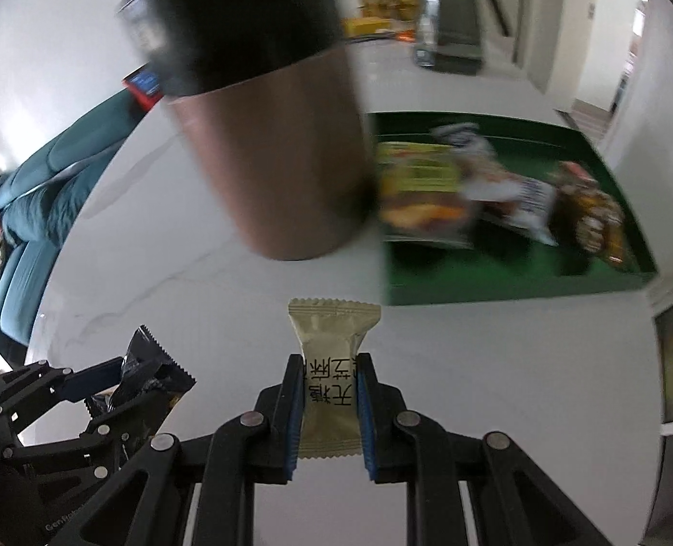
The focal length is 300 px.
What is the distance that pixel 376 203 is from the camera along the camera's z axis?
0.836 feet

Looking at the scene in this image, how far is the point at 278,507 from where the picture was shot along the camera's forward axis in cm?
16.0

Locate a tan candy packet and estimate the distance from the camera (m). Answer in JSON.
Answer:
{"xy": [330, 349], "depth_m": 0.107}

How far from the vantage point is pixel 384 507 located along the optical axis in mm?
153

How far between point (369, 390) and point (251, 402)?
14.8 centimetres

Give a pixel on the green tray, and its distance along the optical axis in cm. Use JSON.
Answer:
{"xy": [506, 282], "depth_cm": 18.7}

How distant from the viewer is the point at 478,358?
194mm

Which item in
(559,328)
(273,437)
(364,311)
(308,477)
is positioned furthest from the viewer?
(559,328)

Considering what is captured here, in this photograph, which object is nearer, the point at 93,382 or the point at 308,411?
the point at 308,411

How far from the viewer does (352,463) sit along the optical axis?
0.172 m

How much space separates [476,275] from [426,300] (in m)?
0.053

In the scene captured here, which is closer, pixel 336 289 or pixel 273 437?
pixel 273 437

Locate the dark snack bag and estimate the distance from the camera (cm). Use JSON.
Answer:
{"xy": [150, 373], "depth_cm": 13.6}

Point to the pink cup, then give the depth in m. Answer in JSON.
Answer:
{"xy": [280, 157], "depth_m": 0.164}

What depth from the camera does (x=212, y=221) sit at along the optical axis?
0.296m

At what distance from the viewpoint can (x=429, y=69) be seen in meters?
0.410

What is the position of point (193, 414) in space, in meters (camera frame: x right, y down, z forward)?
(-0.116, 0.114, 0.201)

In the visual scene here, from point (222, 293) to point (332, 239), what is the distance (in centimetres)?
10.9

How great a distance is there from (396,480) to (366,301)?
17.1 centimetres

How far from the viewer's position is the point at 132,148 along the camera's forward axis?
439mm

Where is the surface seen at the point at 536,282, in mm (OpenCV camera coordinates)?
(150, 6, 186)
